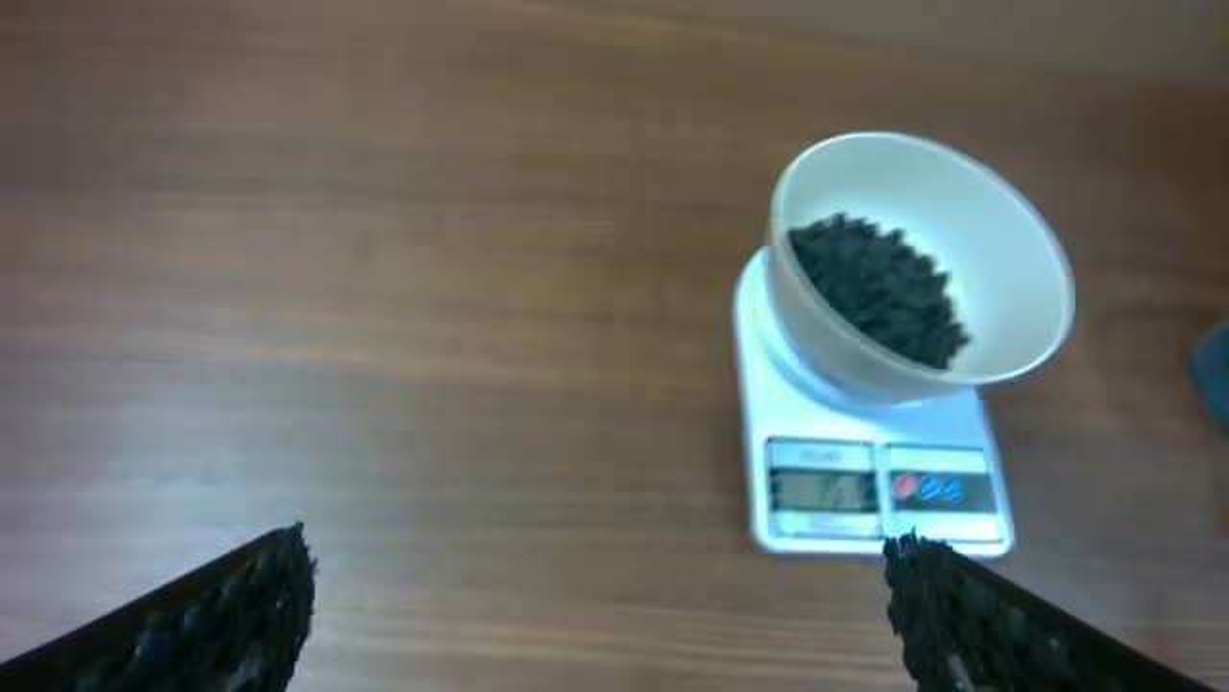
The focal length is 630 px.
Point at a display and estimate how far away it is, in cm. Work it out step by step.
Pixel: (809, 491)
Endpoints: (772, 490), (874, 490)
Size in pixels = 874 - 772 = 102 px
True size ≈ 6.0 cm
Distance = focal length × true size / size in pixels = 630 × 6.0 / 102 = 37.1 cm
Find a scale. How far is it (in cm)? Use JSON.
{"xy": [868, 471], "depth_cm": 35.7}
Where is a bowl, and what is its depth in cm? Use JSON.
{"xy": [893, 179], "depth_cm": 39.3}
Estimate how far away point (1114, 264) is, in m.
0.497
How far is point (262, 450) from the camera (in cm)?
33.7
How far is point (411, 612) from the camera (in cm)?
31.0
